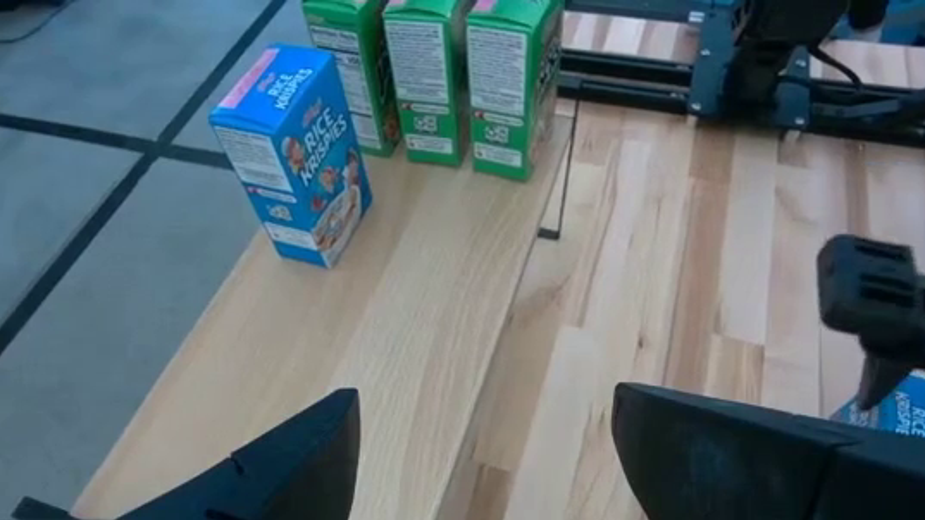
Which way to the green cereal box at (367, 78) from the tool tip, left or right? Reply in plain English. The green cereal box at (367, 78)? left.
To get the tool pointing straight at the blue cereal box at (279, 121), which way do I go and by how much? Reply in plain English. Slide 9.1 centimetres left and 5.1 centimetres up.
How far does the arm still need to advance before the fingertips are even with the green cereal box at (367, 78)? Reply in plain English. The green cereal box at (367, 78) is 32.1 centimetres ahead.
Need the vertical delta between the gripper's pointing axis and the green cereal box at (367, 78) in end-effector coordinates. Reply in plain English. 7.8 centimetres up relative to the gripper axis.
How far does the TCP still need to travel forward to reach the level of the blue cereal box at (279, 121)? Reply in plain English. Roughly 21.4 centimetres ahead of the tips.
